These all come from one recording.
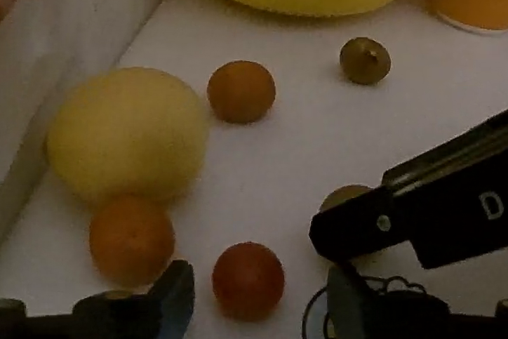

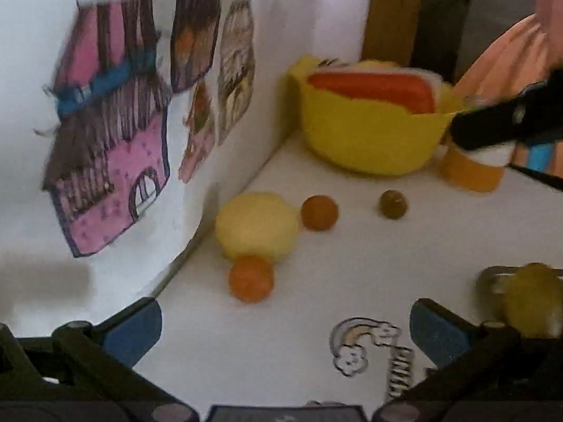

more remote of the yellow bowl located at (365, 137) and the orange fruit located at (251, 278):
The yellow bowl.
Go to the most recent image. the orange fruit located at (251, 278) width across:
0.031 m.
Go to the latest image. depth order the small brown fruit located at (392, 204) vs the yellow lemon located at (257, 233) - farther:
The small brown fruit.
